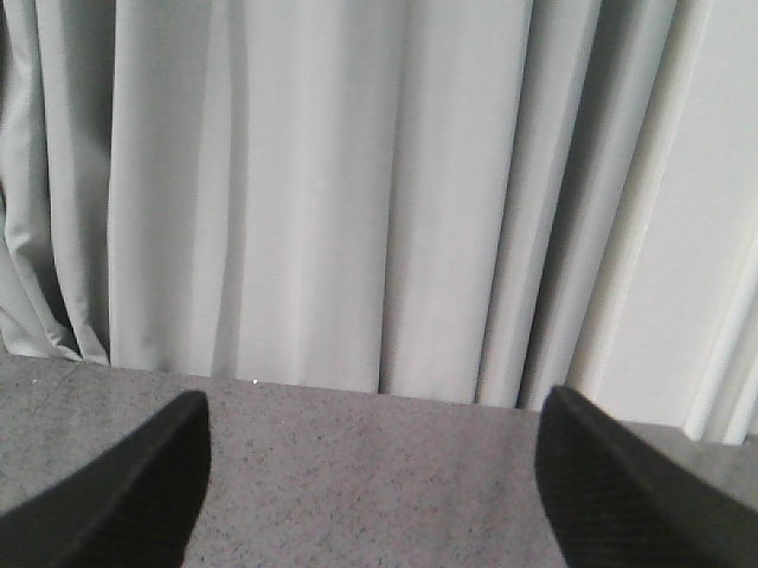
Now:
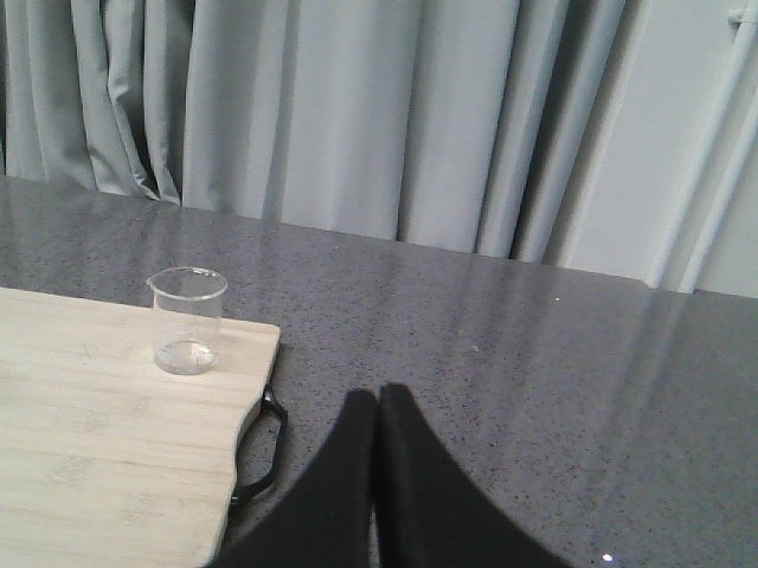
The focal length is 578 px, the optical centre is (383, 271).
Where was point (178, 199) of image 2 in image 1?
[105, 358]
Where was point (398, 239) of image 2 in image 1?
[380, 390]
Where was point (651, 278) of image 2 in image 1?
[692, 426]
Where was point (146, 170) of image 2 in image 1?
[64, 327]
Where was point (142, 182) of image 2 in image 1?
[59, 342]
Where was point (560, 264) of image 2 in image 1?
hidden
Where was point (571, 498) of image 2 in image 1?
out of view
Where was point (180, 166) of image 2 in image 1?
[106, 320]
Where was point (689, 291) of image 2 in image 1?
[739, 442]
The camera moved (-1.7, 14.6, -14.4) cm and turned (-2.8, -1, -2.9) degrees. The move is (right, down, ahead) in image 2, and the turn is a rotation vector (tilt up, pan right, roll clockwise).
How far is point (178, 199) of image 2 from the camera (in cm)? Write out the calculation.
Match in image 1: (105, 358)
Lens distortion: small
Corrected for the turn = (105, 358) rotated by (2.8, 1, 2.9) degrees = (116, 315)
Shift in y = 315 - 199 = 116 px
Pixels from centre = 315 - 271 = 44 px
Depth = (focal length · move down - pixels from centre · move ahead) / shift = (578 · 14.6 - 44 · (-14.4)) / 116 = (8438.8 - (-633.6)) / 116 = 9072.4 / 116 = 78.2 cm
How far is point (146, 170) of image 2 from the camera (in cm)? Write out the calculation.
Match in image 1: (64, 327)
Lens distortion: small
Corrected for the turn = (64, 327) rotated by (2.8, 1, 2.9) degrees = (76, 282)
Shift in y = 282 - 170 = 112 px
Pixels from centre = 282 - 271 = 11 px
Depth = (focal length · move down - pixels from centre · move ahead) / shift = (578 · 14.6 - 11 · (-14.4)) / 112 = (8438.8 - (-158.4)) / 112 = 8597.2 / 112 = 76.8 cm
